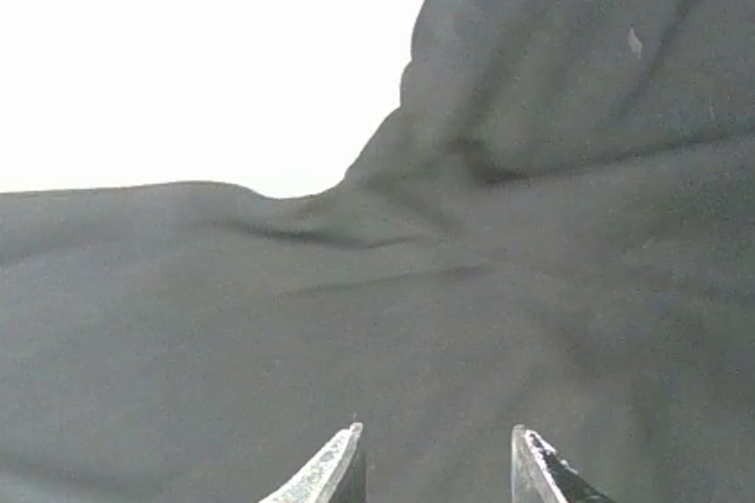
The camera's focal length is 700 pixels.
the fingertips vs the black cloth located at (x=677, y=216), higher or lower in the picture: lower
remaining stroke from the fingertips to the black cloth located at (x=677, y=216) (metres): 0.08
